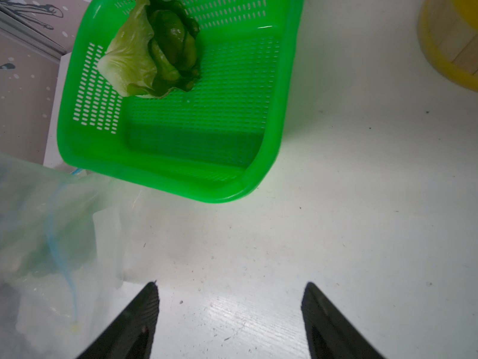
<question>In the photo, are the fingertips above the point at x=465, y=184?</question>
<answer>No.</answer>
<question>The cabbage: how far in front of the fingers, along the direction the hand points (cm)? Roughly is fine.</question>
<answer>The forward offset of the cabbage from the gripper's fingertips along the gripper's axis is 23 cm.</answer>
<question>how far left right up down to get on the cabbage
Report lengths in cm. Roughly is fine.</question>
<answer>Lining the jaws up with the cabbage requires a translation of 10 cm left and 9 cm up.</answer>
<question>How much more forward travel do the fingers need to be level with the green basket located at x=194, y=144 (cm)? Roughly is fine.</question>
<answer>In the pointing direction, the distance still to close between the jaws and the green basket is 25 cm.</answer>
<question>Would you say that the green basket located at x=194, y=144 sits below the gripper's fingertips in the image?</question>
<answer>No.</answer>
